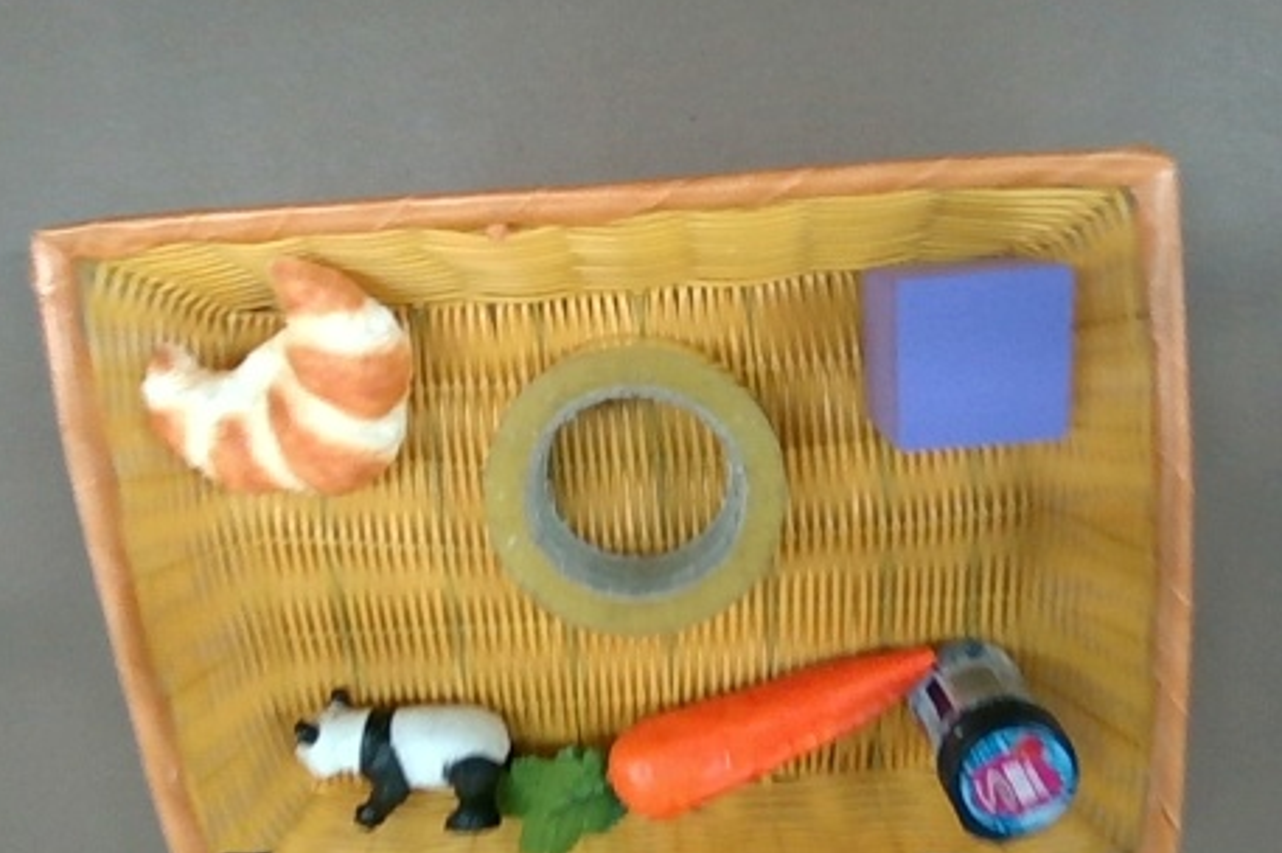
[INFO] the croissant at (309,416) range from camera: 0.396 m
[INFO] the tape at (604,590) range from camera: 0.417 m
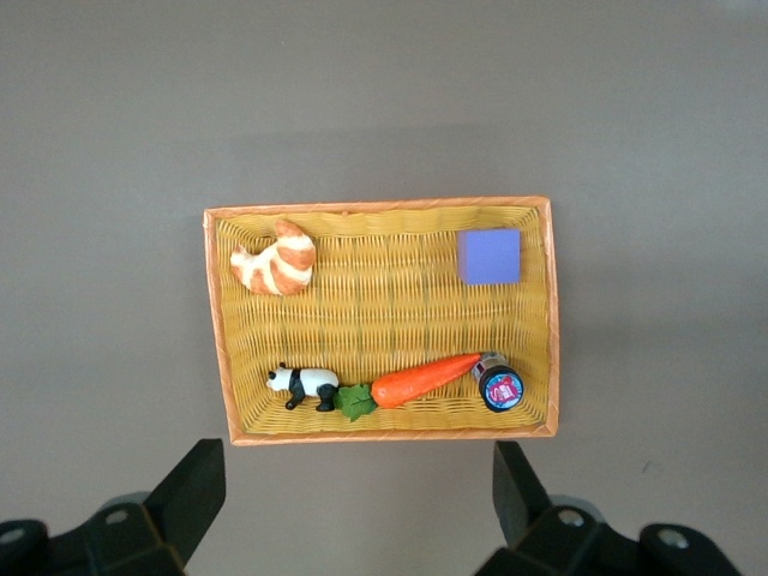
[INFO] the basket at (385,306) range from camera: 0.598 m
[INFO] the croissant at (279,270) range from camera: 0.545 m
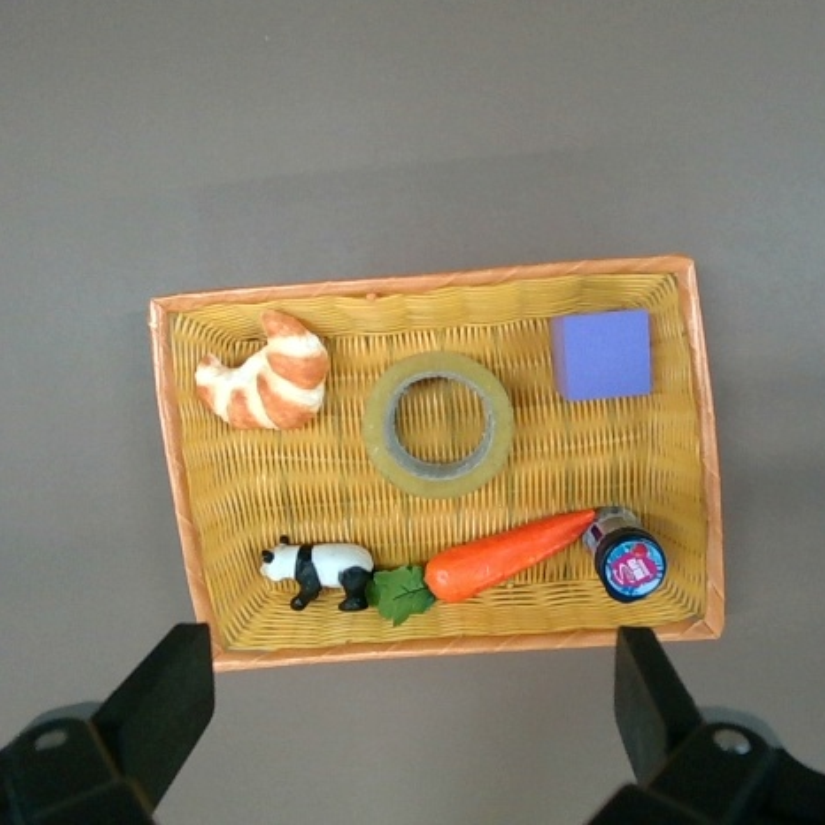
[INFO] the tape at (422,478) range from camera: 0.520 m
[INFO] the croissant at (277,390) range from camera: 0.509 m
